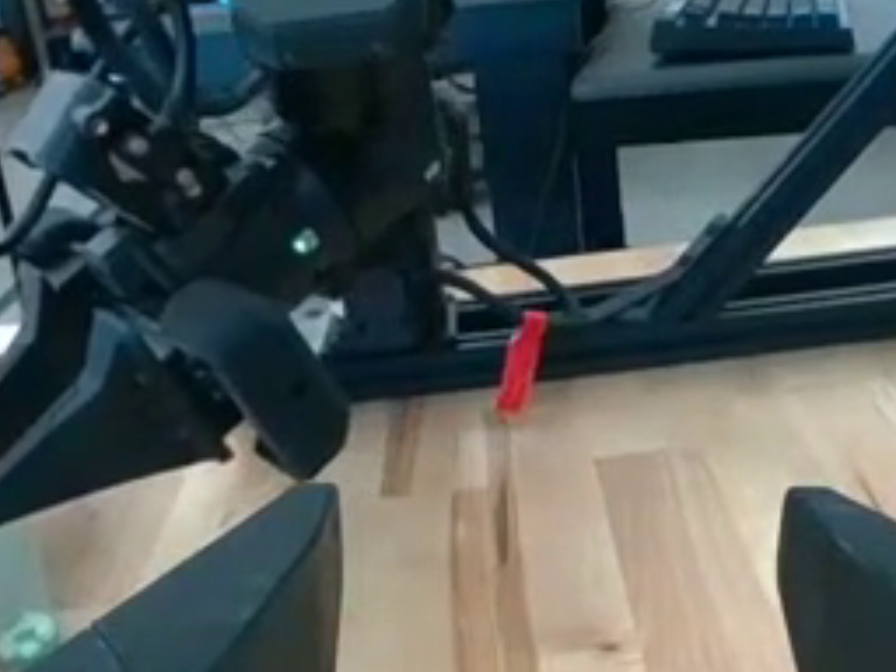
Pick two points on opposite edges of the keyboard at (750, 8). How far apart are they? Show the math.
Real size ≈ 14.8 cm
Opposite edges: (663, 8), (841, 8)
Size in pixels = 841 - 663 = 178 px
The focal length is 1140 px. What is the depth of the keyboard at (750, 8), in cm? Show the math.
Distance = focal length * real size / size in pixels = 1140 * 14.8 / 178 = 94.8 cm
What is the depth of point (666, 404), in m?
0.504
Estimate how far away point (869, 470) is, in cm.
42.9
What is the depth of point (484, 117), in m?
0.957
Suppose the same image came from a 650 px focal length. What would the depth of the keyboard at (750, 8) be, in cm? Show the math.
Distance = focal length * real size / size in pixels = 650 * 14.8 / 178 = 54.0 cm
